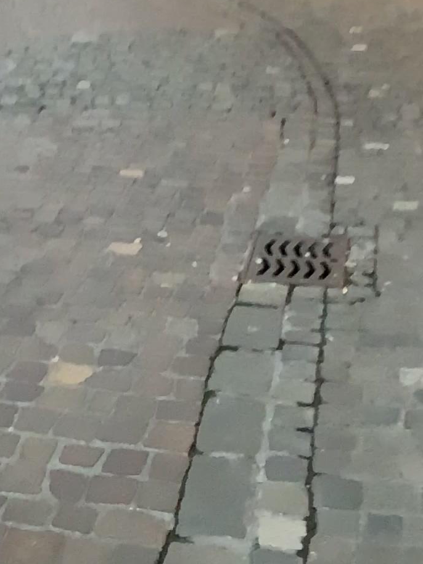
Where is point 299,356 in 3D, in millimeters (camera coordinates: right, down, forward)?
(235, 199, 2691)

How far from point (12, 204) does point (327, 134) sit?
1.55 meters

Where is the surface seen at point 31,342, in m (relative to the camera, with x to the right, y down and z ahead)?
(-0.50, 0.17, 2.71)

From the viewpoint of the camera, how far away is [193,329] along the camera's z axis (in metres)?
2.81

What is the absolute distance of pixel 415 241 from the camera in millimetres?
3426

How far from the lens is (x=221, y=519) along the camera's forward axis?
2.06 metres

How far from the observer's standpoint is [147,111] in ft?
15.5

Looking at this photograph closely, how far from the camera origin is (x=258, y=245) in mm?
3395

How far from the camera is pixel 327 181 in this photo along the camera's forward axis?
13.1 ft

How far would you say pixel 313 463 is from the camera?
225cm

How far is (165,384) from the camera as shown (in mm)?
2529

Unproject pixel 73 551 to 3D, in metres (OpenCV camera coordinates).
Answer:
(-0.27, 0.52, 1.94)

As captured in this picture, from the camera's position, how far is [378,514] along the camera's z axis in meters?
2.07
